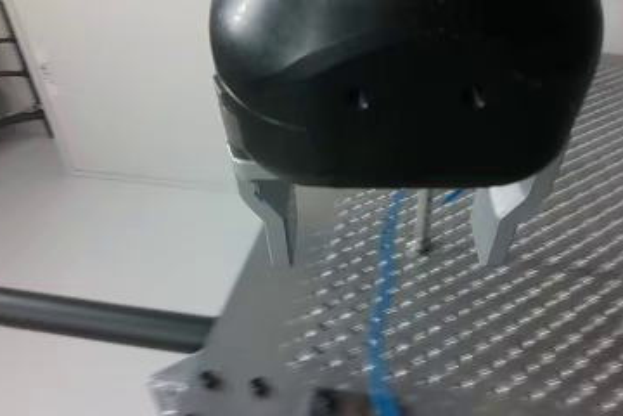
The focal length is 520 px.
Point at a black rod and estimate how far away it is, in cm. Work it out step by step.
Location: (158, 330)
Edges: (88, 339), (93, 301)
Apparent size = sqrt((93 - 88)^2 + (339 - 301)^2) = 38 px
Physical size ≈ 2.8 cm
Depth = focal length * physical size / apparent size = 520 * 2.8 / 38 = 38.3 cm
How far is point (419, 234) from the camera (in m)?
0.413
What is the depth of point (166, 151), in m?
1.658
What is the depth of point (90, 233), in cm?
156.0
